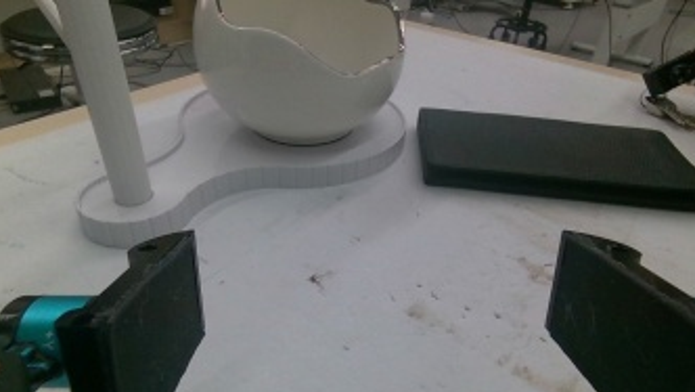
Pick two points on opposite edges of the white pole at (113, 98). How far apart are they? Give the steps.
Physical size ≈ 1.9 cm
Opposite edges: (89, 105), (129, 95)
Size in the image = √((129 - 89)² + (105 - 95)²) = 41 px
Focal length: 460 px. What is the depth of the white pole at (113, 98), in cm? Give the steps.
Depth = focal length · physical size / size in the image = 460 · 1.9 / 41 = 21.3 cm
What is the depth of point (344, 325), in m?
0.204
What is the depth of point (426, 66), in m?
0.502
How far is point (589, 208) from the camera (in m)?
0.293
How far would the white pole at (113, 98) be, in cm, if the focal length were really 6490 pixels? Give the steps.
Depth = focal length · physical size / size in the image = 6490 · 1.9 / 41 = 300.8 cm
